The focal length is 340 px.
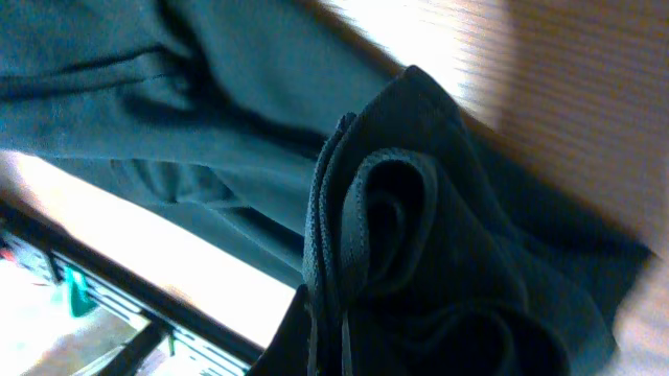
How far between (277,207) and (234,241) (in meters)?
0.078

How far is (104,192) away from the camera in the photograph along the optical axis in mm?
319

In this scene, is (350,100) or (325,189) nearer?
(325,189)

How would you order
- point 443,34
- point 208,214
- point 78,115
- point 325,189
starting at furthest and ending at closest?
point 208,214 → point 78,115 → point 443,34 → point 325,189

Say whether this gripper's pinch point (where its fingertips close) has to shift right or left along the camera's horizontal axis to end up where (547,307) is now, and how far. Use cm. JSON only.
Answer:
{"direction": "right", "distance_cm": 10.0}

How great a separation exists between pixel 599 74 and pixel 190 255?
0.314m

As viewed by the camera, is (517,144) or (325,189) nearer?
(325,189)

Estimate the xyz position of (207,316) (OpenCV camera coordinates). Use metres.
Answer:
(-0.129, 0.136, 0.352)

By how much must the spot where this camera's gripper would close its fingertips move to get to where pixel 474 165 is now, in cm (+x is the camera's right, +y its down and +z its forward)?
(6.6, -4.4, 6.0)

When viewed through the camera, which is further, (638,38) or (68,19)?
(68,19)

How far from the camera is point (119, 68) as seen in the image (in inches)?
7.44

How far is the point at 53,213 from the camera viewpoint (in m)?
0.381

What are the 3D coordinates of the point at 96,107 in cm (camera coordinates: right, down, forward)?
(-13.5, -4.6, 19.3)

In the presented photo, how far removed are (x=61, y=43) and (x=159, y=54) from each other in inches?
2.35

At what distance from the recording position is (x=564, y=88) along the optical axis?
0.464ft

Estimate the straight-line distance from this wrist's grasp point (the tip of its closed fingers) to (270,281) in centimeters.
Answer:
19.9

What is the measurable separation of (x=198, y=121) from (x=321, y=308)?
0.142m

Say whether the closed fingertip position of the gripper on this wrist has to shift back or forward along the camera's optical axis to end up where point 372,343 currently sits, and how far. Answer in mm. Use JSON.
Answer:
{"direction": "back", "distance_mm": 30}

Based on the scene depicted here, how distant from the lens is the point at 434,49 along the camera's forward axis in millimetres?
154

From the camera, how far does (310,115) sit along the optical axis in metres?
0.184

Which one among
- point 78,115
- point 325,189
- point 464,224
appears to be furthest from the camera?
point 78,115

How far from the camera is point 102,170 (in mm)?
251

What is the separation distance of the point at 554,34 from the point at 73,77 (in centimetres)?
24.7

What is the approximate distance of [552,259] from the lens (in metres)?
0.170

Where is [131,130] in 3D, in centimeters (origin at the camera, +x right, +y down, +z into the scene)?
(-11.2, -3.2, 18.9)

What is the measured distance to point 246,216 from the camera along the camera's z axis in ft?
0.778

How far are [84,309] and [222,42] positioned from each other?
40.5 cm
